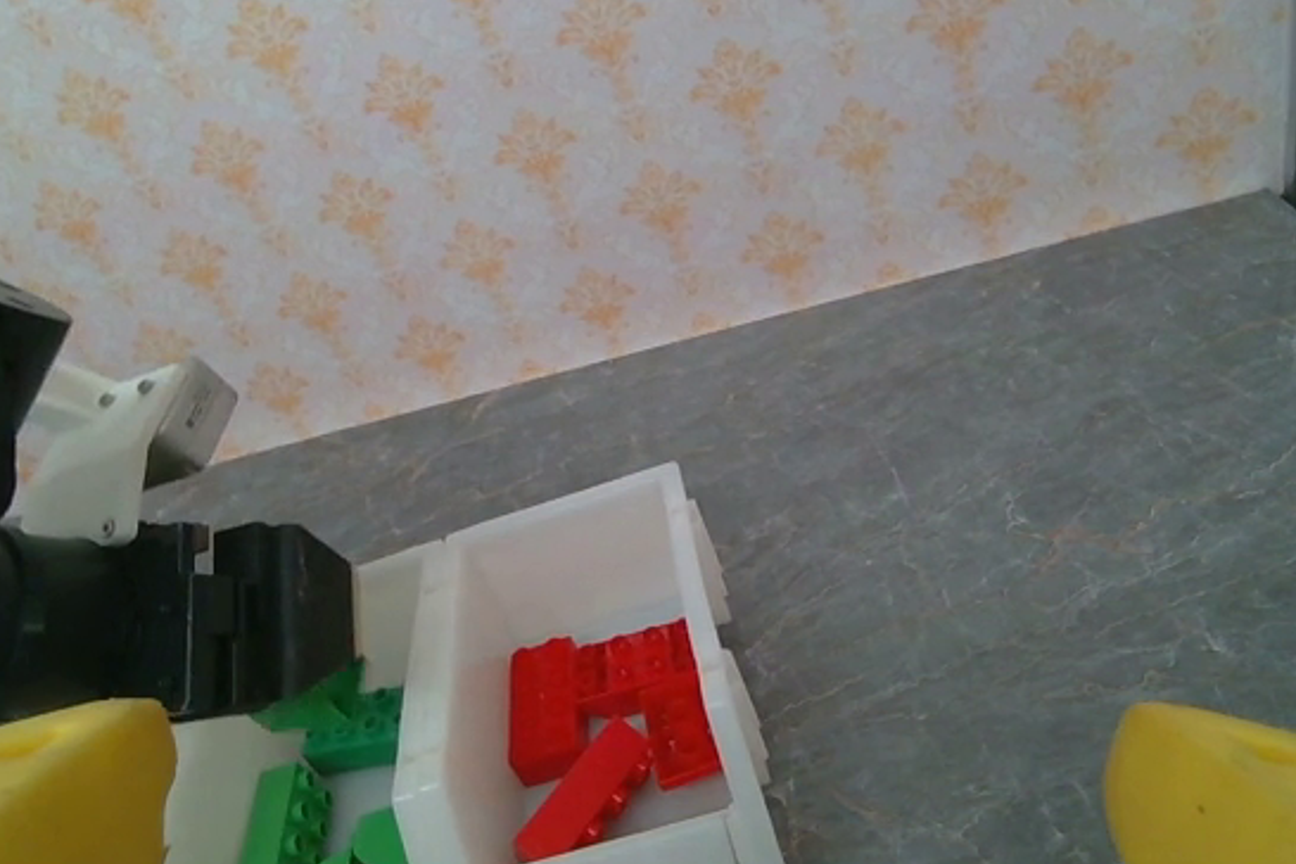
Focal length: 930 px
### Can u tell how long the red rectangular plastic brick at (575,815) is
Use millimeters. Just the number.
61

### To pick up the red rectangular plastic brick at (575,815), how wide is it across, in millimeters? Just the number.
24

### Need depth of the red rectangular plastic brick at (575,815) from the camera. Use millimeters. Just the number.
360

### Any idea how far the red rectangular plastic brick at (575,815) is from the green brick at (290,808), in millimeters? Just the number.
141

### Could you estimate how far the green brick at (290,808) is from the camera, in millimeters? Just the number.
410

